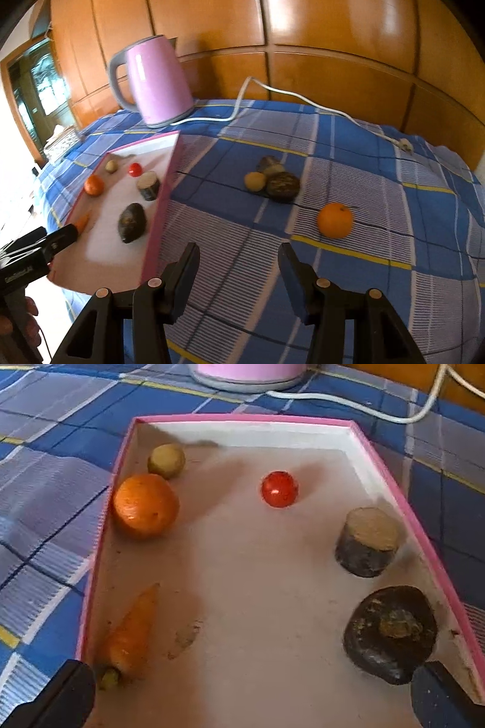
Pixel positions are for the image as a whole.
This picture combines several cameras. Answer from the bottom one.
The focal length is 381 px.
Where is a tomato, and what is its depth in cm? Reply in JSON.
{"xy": [278, 488], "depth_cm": 24.9}
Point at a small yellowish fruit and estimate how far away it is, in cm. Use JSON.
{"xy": [166, 460], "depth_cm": 26.3}
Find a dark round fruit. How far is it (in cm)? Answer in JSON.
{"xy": [390, 632], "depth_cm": 17.0}
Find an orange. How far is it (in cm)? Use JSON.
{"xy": [144, 504], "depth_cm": 21.0}
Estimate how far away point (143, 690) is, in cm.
16.6
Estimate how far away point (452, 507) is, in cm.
29.8
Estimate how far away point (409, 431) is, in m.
0.379
